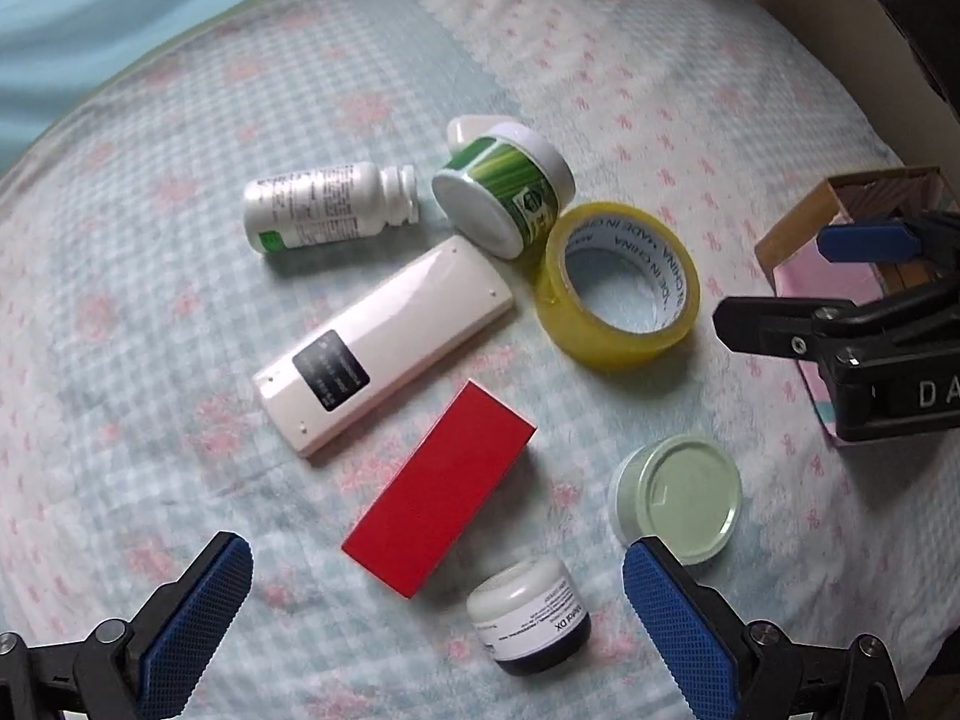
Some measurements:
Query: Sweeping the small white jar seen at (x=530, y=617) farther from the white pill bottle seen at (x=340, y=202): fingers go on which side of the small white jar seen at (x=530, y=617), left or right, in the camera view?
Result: left
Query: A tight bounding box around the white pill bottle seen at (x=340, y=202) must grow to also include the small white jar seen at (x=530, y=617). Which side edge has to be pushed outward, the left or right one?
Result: right
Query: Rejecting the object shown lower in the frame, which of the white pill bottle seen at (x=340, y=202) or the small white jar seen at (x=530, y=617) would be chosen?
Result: the white pill bottle
